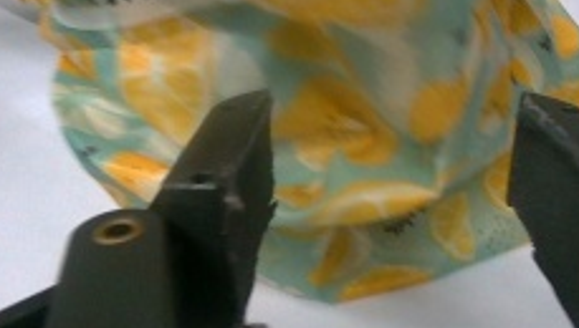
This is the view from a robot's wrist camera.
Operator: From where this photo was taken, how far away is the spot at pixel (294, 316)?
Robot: around 232 millimeters
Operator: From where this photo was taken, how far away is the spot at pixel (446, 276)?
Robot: around 232 millimeters
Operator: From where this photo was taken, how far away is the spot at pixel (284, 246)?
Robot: around 222 millimeters
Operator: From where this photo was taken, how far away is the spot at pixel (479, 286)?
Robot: around 227 millimeters
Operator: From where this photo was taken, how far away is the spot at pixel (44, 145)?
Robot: around 313 millimeters
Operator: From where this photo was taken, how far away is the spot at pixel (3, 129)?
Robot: around 325 millimeters
